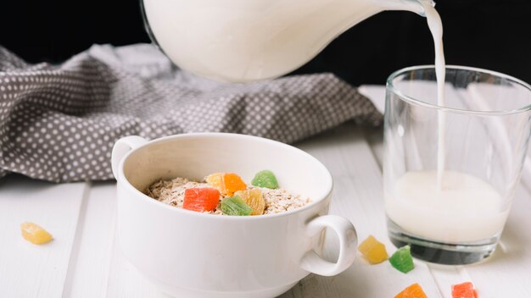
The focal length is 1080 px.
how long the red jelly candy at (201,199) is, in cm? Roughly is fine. 2
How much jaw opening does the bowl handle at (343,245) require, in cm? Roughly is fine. 3
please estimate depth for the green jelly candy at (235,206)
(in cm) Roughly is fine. 62
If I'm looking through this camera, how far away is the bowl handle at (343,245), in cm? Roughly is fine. 59
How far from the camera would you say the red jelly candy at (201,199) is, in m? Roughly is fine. 0.62
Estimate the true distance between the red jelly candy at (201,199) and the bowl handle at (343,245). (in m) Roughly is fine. 0.09
